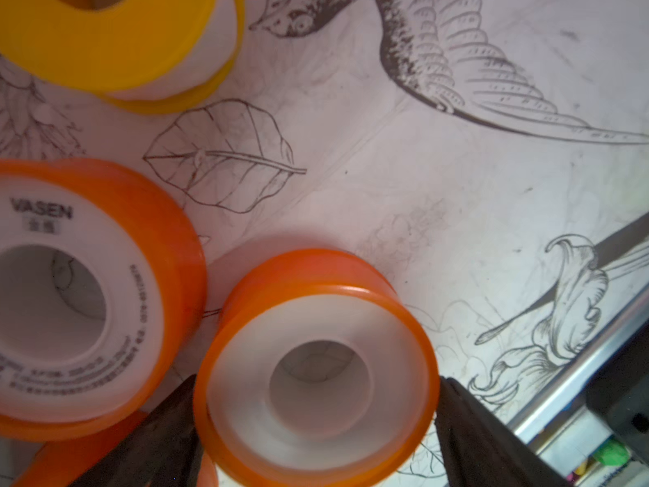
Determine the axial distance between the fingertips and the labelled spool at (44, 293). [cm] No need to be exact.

roughly 1 cm

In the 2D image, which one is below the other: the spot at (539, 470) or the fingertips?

the spot at (539, 470)

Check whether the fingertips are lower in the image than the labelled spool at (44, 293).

yes

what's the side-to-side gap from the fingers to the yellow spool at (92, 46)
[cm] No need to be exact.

left: 5 cm

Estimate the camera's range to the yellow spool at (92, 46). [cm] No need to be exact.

roughly 6 cm

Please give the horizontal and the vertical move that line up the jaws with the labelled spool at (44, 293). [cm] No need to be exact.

left: 9 cm, then up: 3 cm

